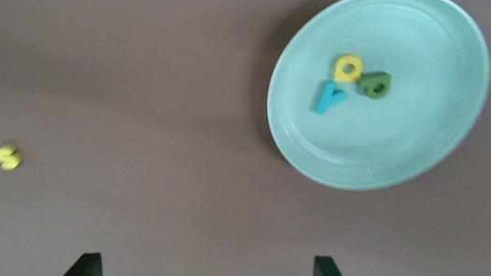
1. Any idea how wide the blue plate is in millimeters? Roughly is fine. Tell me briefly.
The width of the blue plate is 197 mm.
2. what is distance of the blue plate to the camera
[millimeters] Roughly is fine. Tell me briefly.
From the viewpoint of this photo, the blue plate is 318 mm away.
